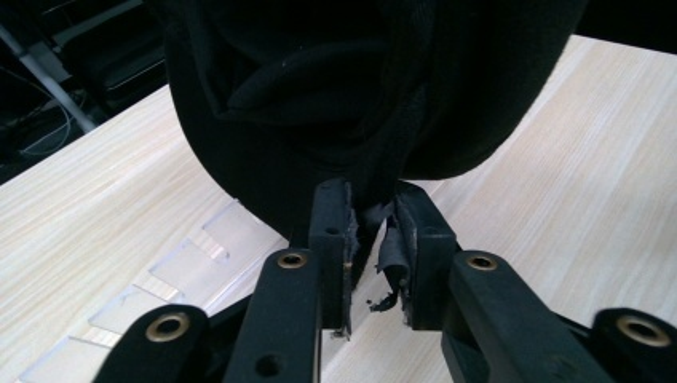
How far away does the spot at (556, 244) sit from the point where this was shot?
248 millimeters
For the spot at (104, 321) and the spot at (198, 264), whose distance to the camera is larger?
the spot at (198, 264)
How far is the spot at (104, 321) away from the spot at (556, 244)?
297 millimeters
